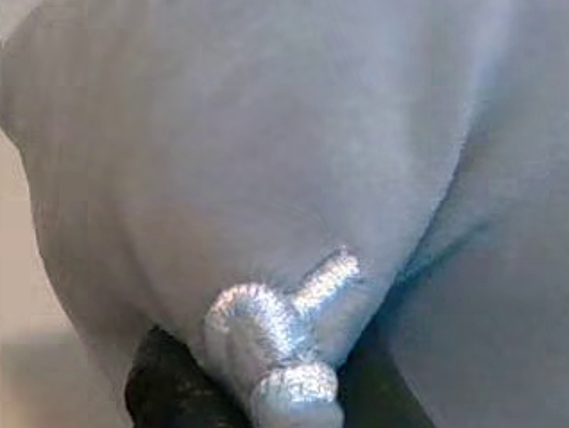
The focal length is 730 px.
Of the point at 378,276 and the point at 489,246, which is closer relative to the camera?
the point at 378,276

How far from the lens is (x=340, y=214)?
0.272 feet

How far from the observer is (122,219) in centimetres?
10.0

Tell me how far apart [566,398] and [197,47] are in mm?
72

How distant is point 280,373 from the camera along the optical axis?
66 millimetres

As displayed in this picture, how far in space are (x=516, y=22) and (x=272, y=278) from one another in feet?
0.210

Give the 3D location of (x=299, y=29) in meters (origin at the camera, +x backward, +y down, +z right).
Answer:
(-0.110, -0.026, 0.002)

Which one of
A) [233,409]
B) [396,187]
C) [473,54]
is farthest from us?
[473,54]

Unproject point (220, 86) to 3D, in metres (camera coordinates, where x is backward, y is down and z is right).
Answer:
(-0.103, -0.017, -0.009)

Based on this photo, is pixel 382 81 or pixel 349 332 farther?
pixel 382 81

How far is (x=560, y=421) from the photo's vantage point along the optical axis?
93 millimetres

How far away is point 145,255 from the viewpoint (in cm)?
9.1

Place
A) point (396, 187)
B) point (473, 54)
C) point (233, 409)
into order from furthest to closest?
point (473, 54) → point (396, 187) → point (233, 409)

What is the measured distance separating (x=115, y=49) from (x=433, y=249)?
0.077 m

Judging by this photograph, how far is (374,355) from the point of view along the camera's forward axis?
7.6cm

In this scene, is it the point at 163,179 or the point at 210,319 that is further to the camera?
the point at 163,179

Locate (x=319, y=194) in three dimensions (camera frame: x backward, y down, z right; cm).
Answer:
(-8.4, -0.2, 0.4)

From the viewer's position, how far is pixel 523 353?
0.097 metres

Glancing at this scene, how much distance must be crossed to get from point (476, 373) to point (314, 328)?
34mm

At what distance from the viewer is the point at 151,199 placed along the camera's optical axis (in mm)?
95

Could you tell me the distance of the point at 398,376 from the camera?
74 mm
